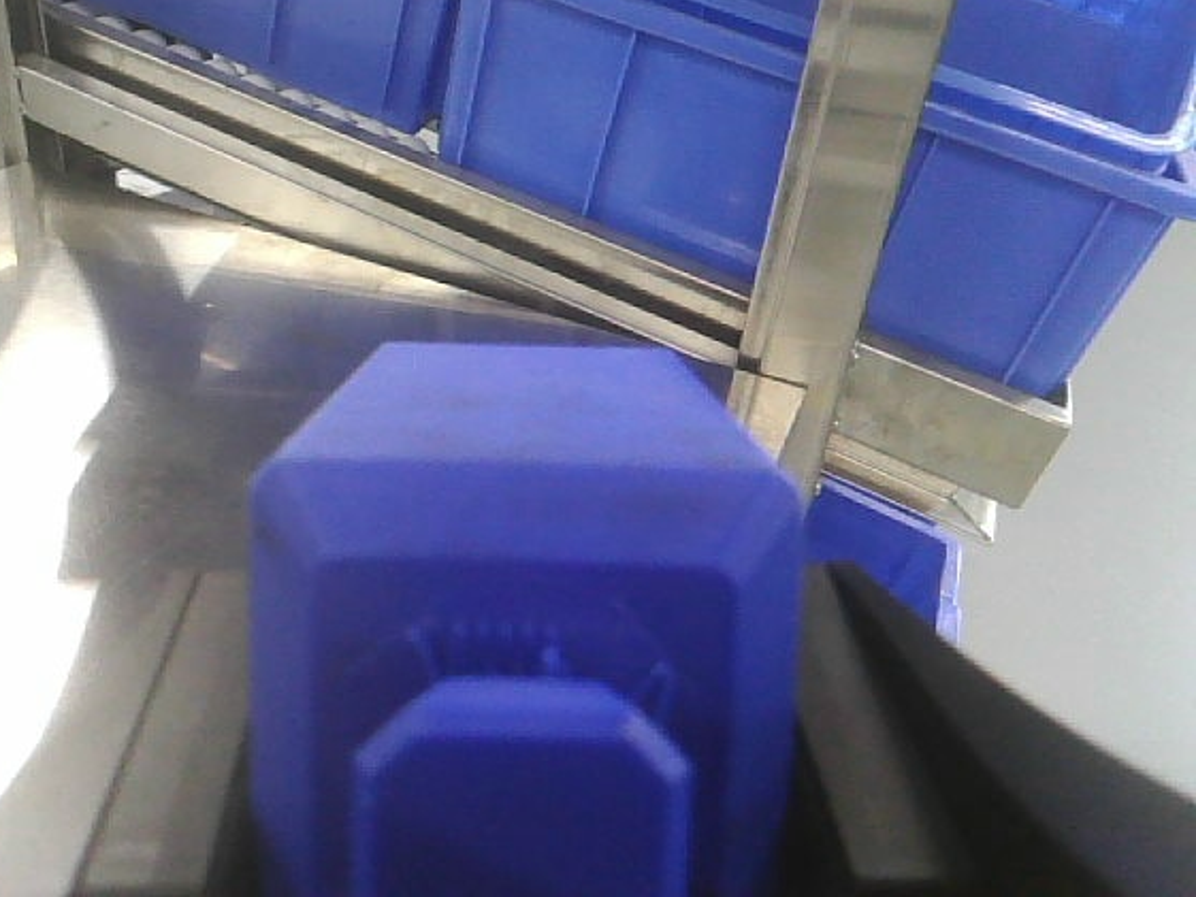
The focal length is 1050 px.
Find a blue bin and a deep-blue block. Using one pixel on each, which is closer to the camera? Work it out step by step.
Blue bin: pixel (638, 113), depth ≈ 67.3 cm
Deep-blue block: pixel (506, 514), depth ≈ 7.9 cm
Comparison: 7.9 < 67.3
Answer: deep-blue block
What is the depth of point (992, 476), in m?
0.65
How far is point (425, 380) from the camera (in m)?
0.10
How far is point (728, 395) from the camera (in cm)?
61.7
